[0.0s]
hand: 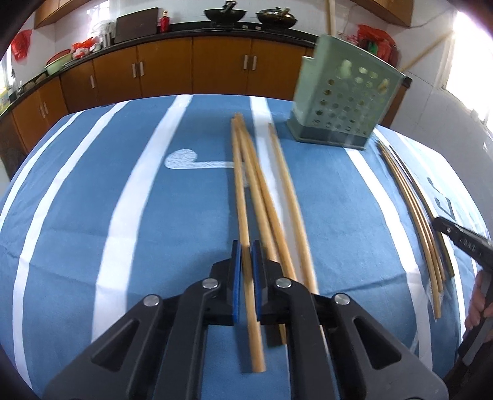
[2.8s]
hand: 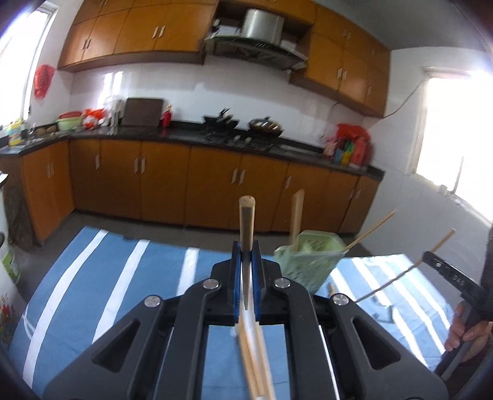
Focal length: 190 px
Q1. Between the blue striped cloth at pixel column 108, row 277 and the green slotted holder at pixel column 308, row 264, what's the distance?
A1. From the blue striped cloth at pixel column 108, row 277 to the green slotted holder at pixel column 308, row 264 it is 41.1 cm.

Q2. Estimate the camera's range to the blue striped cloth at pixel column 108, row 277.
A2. Measured from the camera, the blue striped cloth at pixel column 108, row 277 is 29.8 cm away.

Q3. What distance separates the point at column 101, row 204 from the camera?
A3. The point at column 101, row 204 is at a depth of 131.7 cm.

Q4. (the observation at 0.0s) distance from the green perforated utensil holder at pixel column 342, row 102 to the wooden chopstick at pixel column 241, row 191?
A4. Taking depth into account, the green perforated utensil holder at pixel column 342, row 102 and the wooden chopstick at pixel column 241, row 191 are 16.8 cm apart.

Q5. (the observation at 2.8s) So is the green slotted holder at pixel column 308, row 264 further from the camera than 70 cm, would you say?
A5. no

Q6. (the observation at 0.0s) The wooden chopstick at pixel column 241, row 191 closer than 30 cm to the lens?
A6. yes

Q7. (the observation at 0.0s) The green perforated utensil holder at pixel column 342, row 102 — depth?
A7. The distance from the camera to the green perforated utensil holder at pixel column 342, row 102 is 18.7 cm.

